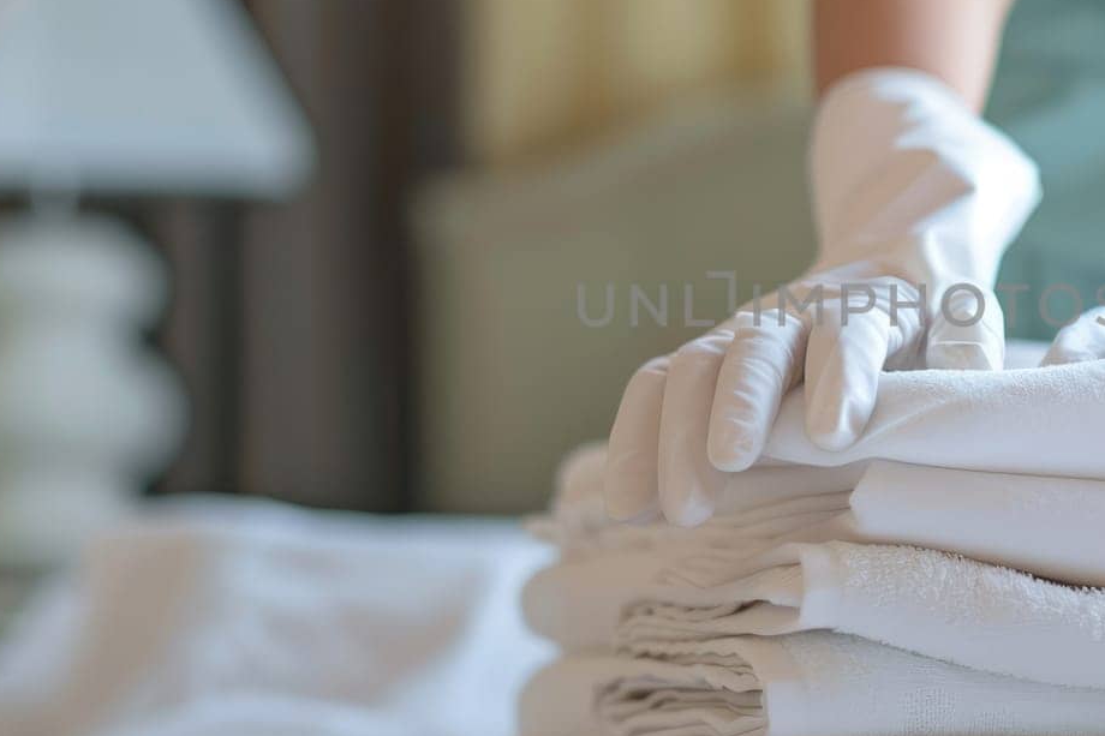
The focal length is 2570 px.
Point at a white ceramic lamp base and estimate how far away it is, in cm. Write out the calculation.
Position in the image: (54, 386)
Opposite edges: (28, 569), (73, 216)
Size in pixels = √((73 − 28)² + (569 − 216)²) = 356 px
True size ≈ 29.0 cm
Distance from the camera = focal length × true size ÷ size in pixels = 2570 × 29.0 ÷ 356 = 209.4 cm
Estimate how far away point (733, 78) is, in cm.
231.0
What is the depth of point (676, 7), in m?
2.290
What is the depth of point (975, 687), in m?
0.732
